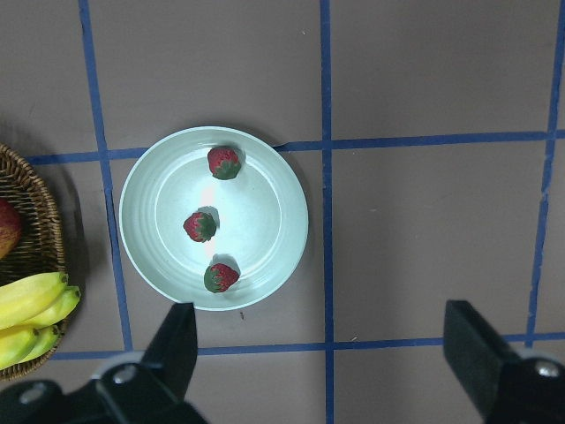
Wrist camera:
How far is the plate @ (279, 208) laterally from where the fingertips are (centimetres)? Left 2.9 cm.
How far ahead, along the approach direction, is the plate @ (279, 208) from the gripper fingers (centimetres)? About 28.7 cm.
